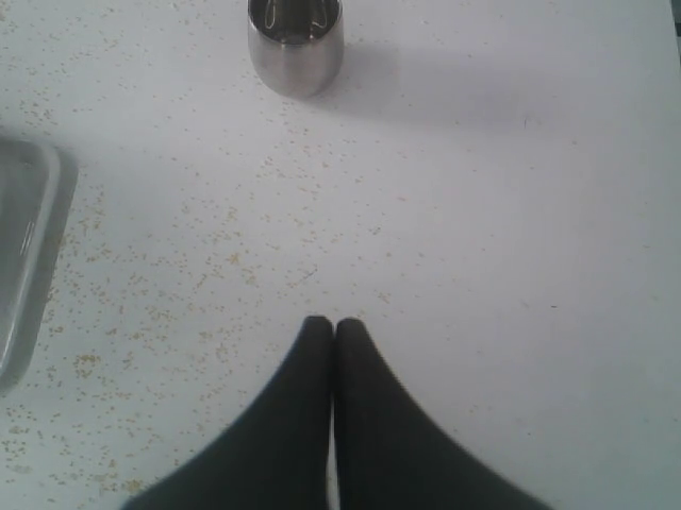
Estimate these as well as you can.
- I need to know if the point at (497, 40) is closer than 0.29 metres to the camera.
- no
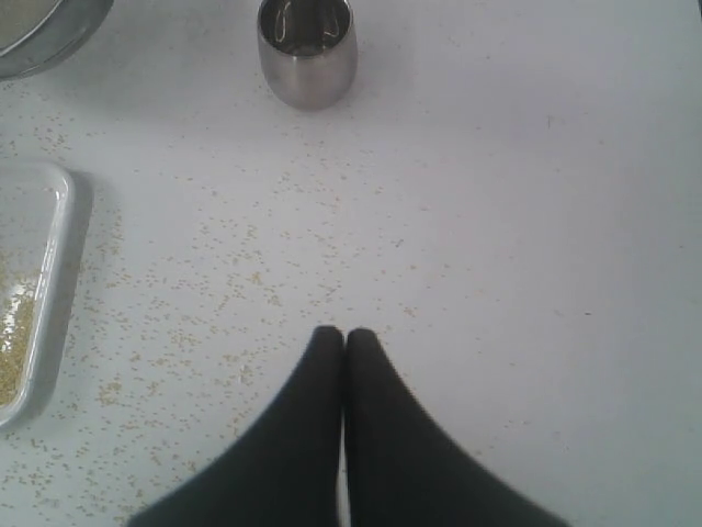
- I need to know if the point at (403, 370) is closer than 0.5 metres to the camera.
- yes
